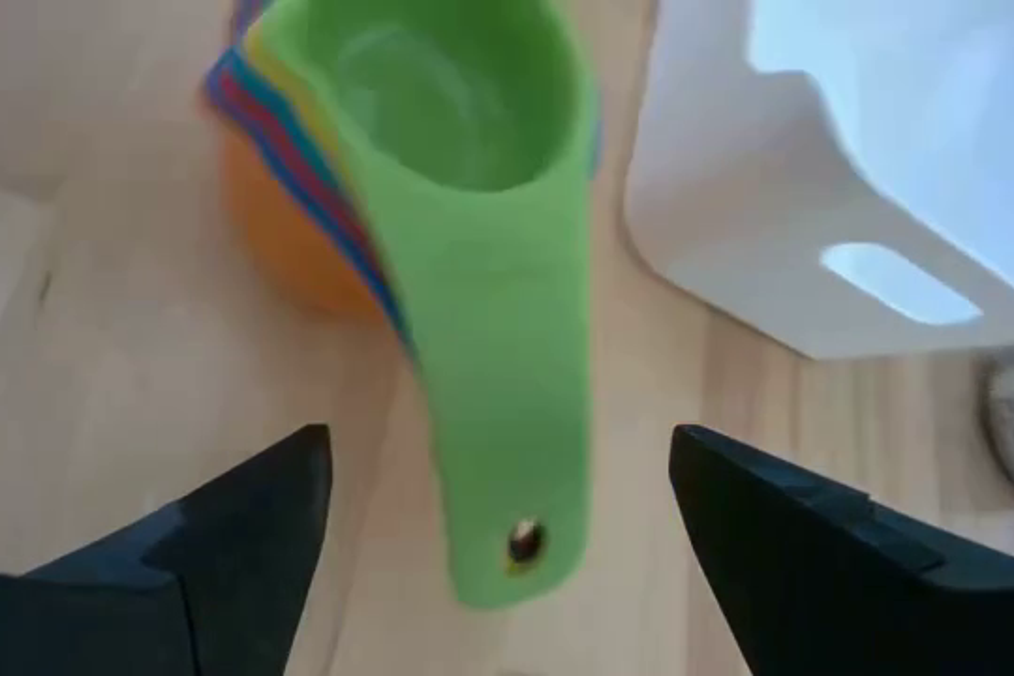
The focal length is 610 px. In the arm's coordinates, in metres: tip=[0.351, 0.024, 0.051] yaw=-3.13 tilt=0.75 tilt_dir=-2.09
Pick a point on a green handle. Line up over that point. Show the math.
Green handle: pixel (496, 376)
Where the gripper would land: (508, 447)
Error right in the picture ≈ -0.004 m
Error up in the picture ≈ 0.013 m
Picture right, in the arm's axes = (cos(yaw), sin(yaw)) = (cos(-3.13), sin(-3.13)) = (-1.000, -0.012)
Picture up, in the arm's axes = (-sin(yaw), cos(yaw)) = (0.012, -1.000)
Move = error right · picture right + error up · picture up = -0.004 · (-1.000, -0.012) + 0.013 · (0.012, -1.000) = (0.004, -0.013) m
New position = tip + move = (0.351, 0.024) + (0.004, -0.013) = (0.355, 0.011) m
Distance to move = √(0.004² + (-0.013)²) = 0.014 m
Lined up to begin with (within 0.02 m)? 0.014 < 0.02, so yes
